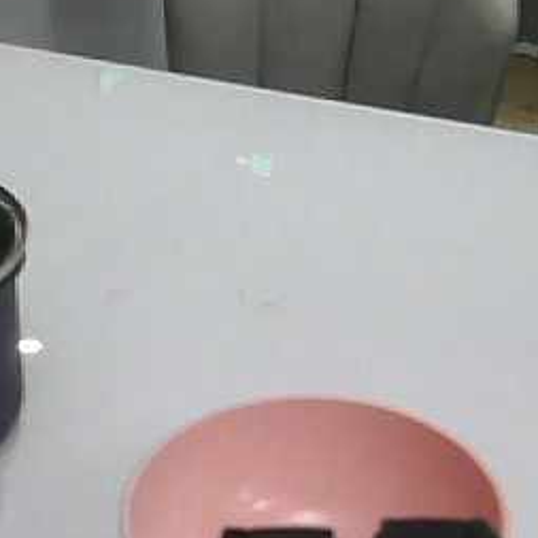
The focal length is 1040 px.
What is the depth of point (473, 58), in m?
1.317
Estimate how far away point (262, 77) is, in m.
1.493
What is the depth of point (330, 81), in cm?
149.1
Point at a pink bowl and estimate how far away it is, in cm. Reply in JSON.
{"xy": [341, 466], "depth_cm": 43.0}
